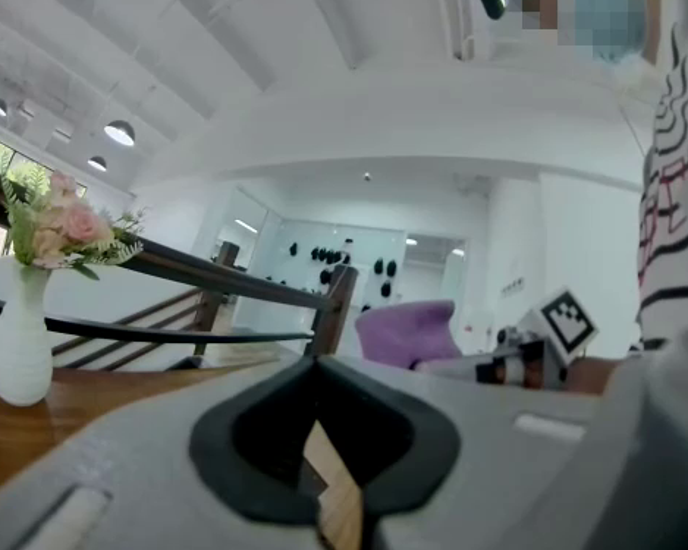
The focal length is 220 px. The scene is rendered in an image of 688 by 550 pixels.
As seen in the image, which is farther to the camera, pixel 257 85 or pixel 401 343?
pixel 257 85

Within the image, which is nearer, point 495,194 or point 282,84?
point 282,84

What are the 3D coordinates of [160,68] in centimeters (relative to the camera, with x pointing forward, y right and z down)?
(205.4, -308.9, -361.3)

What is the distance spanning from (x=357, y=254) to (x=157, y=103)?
5178 millimetres

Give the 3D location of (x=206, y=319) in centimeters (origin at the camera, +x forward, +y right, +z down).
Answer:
(207.5, -145.1, 50.5)

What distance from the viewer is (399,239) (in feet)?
13.415

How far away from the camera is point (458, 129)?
176.5 cm

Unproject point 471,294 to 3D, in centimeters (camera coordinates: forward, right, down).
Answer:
(341.8, 204.9, 33.0)

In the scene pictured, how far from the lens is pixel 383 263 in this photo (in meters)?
4.073

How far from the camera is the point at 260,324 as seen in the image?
3750mm

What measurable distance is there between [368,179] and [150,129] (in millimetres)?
4954

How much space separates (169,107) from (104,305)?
14.134ft

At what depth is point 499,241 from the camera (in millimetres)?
2917

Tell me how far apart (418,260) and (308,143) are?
3.035m

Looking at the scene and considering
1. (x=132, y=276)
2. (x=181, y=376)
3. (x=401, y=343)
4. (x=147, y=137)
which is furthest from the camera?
(x=147, y=137)

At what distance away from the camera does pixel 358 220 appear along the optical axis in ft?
13.808

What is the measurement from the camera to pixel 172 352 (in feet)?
5.640

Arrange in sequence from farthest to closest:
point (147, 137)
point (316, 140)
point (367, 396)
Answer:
point (147, 137)
point (316, 140)
point (367, 396)

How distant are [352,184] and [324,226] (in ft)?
3.483

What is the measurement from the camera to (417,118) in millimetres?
1921

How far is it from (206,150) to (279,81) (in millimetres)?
1748

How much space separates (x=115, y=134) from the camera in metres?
2.075

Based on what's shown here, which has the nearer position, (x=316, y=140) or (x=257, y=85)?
(x=316, y=140)
